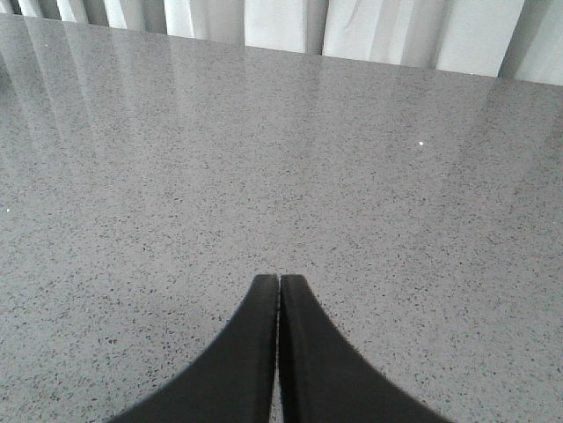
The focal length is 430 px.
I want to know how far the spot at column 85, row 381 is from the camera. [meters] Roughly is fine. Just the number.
0.32
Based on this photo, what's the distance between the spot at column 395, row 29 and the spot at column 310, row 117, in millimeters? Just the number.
216
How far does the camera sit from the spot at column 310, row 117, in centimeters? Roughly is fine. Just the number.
58
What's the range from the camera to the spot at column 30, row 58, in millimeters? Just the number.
659
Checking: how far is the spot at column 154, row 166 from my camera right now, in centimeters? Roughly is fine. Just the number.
49
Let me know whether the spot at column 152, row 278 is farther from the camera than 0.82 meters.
No
